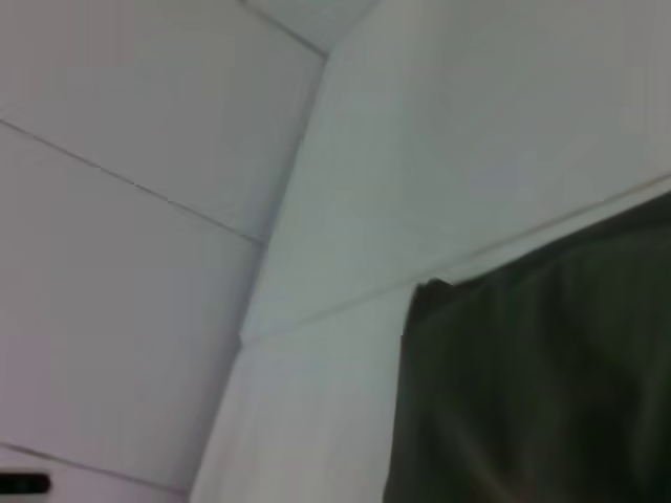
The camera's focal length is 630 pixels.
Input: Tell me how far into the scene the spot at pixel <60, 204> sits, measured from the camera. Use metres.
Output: 0.854 metres from the camera.
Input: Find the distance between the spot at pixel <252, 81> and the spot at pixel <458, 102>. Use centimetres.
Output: Close to 49.5 centimetres.
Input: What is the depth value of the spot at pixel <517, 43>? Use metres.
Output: 0.596 metres or so.
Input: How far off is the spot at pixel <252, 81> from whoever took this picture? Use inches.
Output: 41.0 inches or so.
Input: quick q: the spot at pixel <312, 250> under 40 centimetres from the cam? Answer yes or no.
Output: No.
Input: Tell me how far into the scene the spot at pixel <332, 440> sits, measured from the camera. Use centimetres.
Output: The spot at pixel <332, 440> sits about 57.6 centimetres away.
